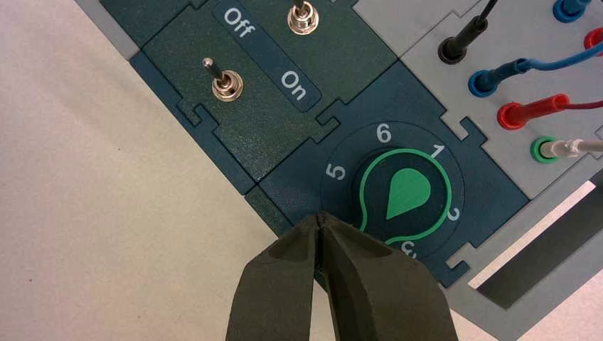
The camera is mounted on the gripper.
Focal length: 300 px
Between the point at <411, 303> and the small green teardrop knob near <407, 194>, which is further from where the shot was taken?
It's the small green teardrop knob near <407, 194>.
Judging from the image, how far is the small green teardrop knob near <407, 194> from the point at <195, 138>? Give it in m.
The distance is about 0.111 m.
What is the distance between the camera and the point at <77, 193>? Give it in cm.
25.5 cm.
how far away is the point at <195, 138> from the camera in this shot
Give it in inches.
I'd estimate 6.4 in.
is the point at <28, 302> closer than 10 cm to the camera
No.
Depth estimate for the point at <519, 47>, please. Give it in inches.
Maybe 6.1 in.
